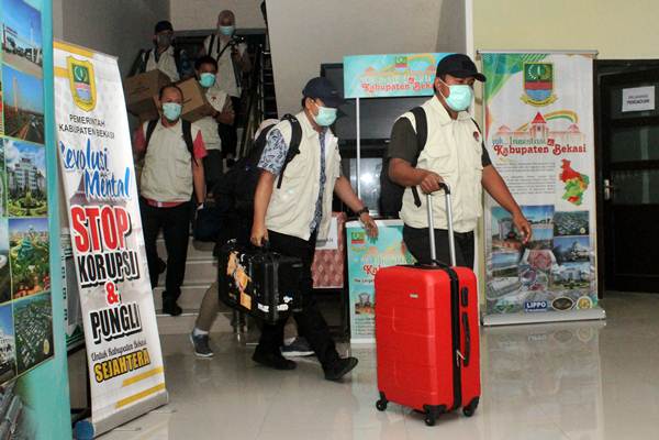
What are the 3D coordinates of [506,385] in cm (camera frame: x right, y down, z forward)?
(89, 83, 393)

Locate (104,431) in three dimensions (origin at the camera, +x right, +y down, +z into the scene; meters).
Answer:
(-0.95, 0.89, 3.32)

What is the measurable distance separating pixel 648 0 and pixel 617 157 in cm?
164

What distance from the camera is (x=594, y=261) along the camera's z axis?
6012 millimetres

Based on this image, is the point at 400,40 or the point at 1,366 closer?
the point at 1,366

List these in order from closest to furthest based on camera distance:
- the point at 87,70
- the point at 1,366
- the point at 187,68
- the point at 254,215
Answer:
the point at 1,366
the point at 87,70
the point at 254,215
the point at 187,68

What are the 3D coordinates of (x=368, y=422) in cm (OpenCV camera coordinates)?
(17, 87, 339)

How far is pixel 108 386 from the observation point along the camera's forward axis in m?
3.36

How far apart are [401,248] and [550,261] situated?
1.45 m

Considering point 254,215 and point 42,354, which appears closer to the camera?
point 42,354

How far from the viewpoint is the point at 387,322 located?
3371 mm

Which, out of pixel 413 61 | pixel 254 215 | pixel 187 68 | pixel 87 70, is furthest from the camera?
pixel 187 68

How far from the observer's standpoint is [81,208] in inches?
131

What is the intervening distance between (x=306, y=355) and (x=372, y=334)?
1.60ft

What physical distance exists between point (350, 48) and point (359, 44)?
9 centimetres

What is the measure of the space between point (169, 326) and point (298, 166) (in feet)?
7.35

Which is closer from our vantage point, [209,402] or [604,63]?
[209,402]

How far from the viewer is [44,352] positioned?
2500mm

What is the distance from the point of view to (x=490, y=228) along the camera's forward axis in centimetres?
583

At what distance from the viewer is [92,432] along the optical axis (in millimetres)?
3205

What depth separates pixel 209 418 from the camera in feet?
11.7

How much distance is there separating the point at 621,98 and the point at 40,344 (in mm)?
6207

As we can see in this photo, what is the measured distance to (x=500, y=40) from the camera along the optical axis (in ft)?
20.6
